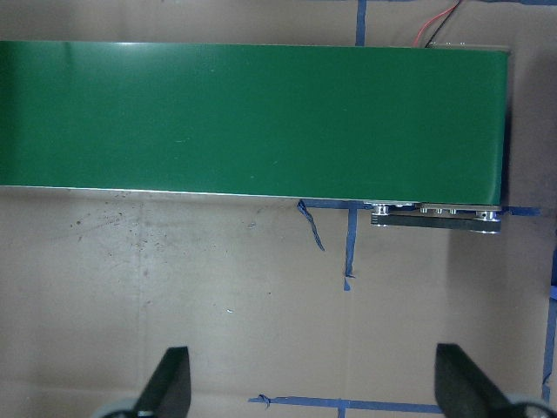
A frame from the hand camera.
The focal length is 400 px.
Say the depth of pixel 43,237. Measure in inches. Round it. Write numbers in words.
Answer:
twenty inches
What's the camera depth reading for pixel 522,218 in inches? Round it. Write numbers in words.
Answer:
eighteen inches
If you stretched a string from pixel 243,202 straight to pixel 522,218, how long would it be in inches? Round it. Write numbers in words.
Answer:
thirteen inches
How far apart, point to point, are pixel 345,95 and pixel 326,259 in inches? Round it. Write numbers in words.
Answer:
eight inches
which one is more distant pixel 243,202 or pixel 493,152
Answer:
pixel 243,202
Distance of pixel 393,380 from the lens in inches? Round it. Write numbers in words.
Answer:
nineteen inches
Guess how far pixel 345,95 is from the lens. Measure in inches. Round it. Write numbers in words.
Answer:
sixteen inches
